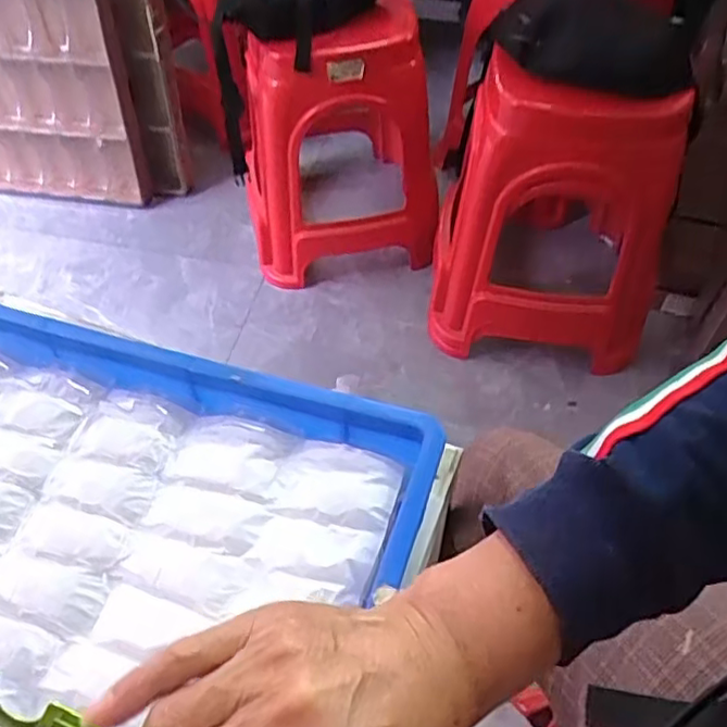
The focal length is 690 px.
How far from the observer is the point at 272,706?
0.22 meters

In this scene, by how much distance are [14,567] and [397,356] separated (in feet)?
2.84

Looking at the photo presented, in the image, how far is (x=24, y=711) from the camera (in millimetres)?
421

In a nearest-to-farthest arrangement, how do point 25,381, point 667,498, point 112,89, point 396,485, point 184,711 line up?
point 184,711 → point 667,498 → point 396,485 → point 25,381 → point 112,89

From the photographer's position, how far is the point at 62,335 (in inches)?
22.63

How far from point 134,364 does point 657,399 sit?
0.42 m

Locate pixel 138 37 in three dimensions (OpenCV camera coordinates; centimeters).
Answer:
(-46.1, -66.8, 141.3)

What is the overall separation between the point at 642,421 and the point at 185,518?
1.069ft

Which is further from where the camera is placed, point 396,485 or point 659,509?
point 396,485

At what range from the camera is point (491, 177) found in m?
1.10

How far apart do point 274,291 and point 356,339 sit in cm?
21.3

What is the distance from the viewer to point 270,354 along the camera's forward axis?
1309 mm

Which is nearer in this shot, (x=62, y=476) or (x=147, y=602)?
(x=147, y=602)

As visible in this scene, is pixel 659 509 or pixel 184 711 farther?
pixel 659 509

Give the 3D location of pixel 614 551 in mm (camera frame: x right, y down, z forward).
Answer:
(98, 73, 269)

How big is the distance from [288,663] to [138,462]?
324 mm

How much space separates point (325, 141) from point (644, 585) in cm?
155.1

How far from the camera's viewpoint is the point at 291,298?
1398 millimetres

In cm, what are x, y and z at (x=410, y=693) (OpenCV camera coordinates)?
(1.7, 11.8, 24.2)

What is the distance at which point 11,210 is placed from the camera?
1.63 m

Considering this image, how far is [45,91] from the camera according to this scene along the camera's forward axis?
149.6 centimetres

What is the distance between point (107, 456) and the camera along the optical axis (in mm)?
519

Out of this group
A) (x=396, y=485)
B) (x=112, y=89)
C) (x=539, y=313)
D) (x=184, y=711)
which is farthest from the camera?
(x=112, y=89)
